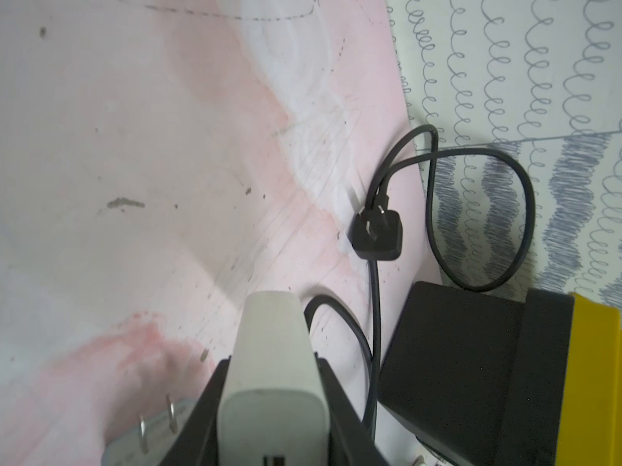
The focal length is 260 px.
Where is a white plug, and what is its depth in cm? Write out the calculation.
Pixel: (273, 411)
Edges: (226, 378), (320, 378)
Size in pixels = 320 − 226 = 94 px
True size ≈ 2.3 cm
Distance = focal length × true size ÷ size in pixels = 260 × 2.3 ÷ 94 = 6.4 cm
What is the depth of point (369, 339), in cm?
26.3
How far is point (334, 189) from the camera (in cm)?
19.9
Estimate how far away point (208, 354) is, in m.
0.141
